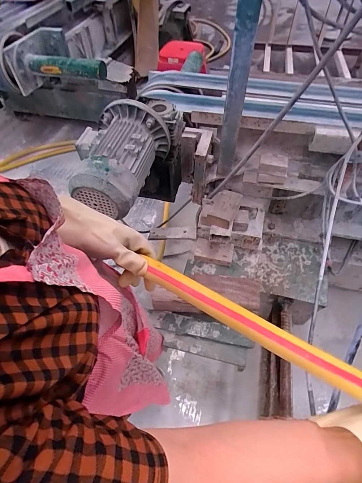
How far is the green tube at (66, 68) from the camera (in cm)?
138.4
